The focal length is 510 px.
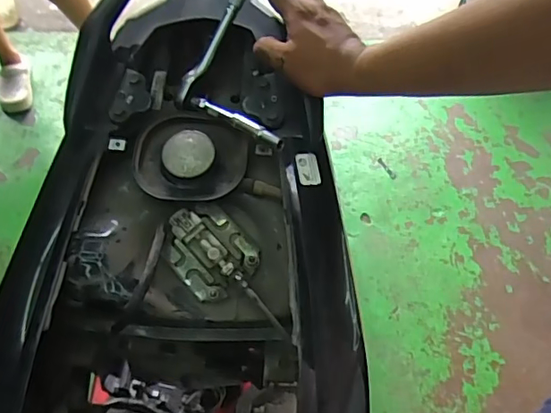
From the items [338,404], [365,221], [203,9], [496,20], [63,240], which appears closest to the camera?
[496,20]

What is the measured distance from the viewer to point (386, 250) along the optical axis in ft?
4.998

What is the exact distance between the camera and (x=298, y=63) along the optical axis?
0.479 meters

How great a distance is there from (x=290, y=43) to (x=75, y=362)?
1.316 feet

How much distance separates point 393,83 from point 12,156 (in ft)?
4.944

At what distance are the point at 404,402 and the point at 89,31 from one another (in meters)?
1.120

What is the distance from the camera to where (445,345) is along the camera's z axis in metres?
1.362

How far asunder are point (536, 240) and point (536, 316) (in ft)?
0.793

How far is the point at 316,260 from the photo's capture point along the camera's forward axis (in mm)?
727

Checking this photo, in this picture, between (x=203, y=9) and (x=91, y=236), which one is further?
(x=203, y=9)

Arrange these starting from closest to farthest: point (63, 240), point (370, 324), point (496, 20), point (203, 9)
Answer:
point (496, 20), point (63, 240), point (203, 9), point (370, 324)

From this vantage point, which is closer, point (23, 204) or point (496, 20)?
point (496, 20)

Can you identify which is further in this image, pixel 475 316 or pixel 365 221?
pixel 365 221

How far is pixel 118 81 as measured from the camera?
555 millimetres

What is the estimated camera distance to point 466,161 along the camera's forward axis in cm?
170.6

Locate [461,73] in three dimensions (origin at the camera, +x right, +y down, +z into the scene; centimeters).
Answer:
(16.5, -11.9, 45.6)

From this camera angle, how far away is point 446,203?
1.620 metres

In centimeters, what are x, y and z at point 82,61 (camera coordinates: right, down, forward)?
(-20.9, -15.8, 53.5)

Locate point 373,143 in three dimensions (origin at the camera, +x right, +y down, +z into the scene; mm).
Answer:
(330, -215, 1729)

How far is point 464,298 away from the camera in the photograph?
144.3cm

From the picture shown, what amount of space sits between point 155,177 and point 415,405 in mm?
1014

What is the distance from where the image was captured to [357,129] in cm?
178.6

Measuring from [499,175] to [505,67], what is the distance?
1.362 metres
